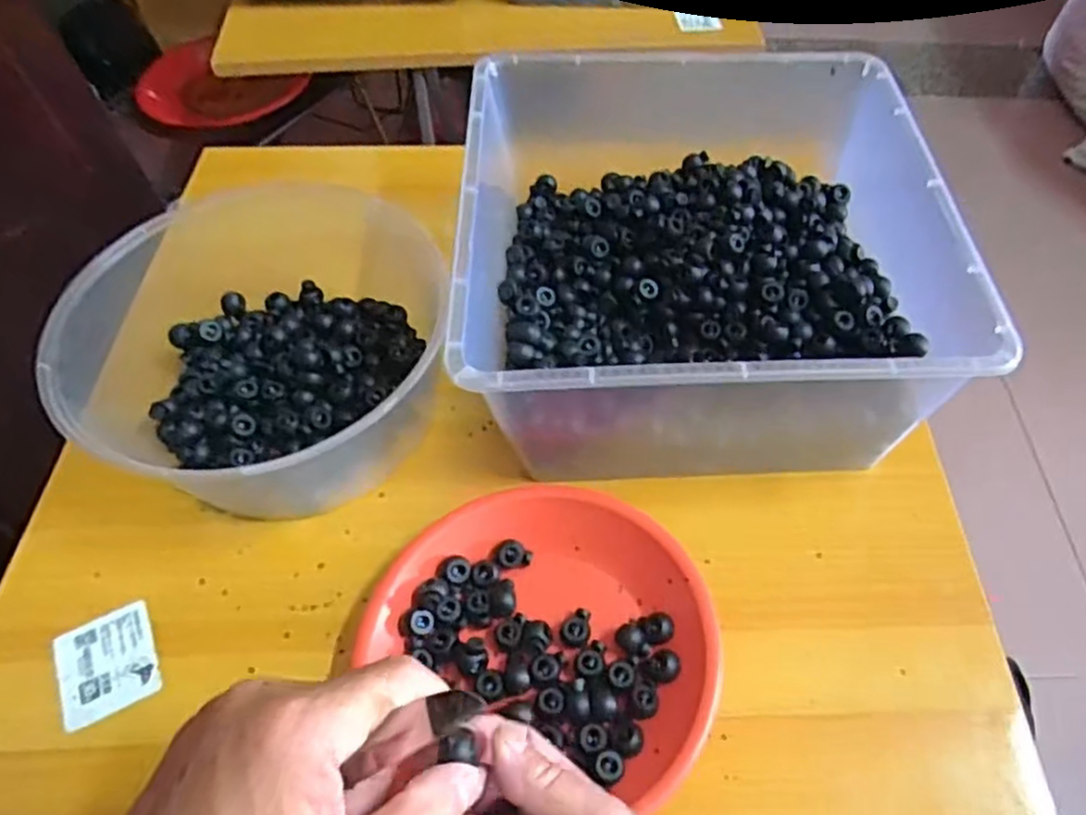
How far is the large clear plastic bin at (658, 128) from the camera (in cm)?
49.3
